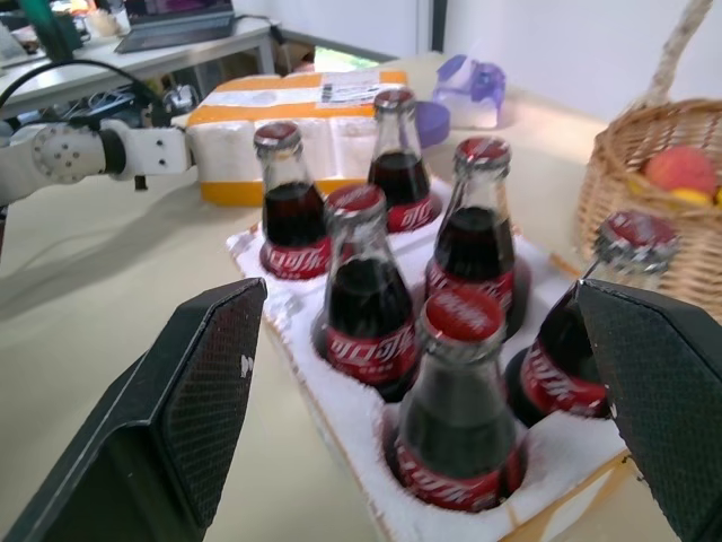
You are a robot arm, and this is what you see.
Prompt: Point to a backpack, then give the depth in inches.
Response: I can't see the backpack here.

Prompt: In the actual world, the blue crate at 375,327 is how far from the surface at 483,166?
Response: I can't see the blue crate here.

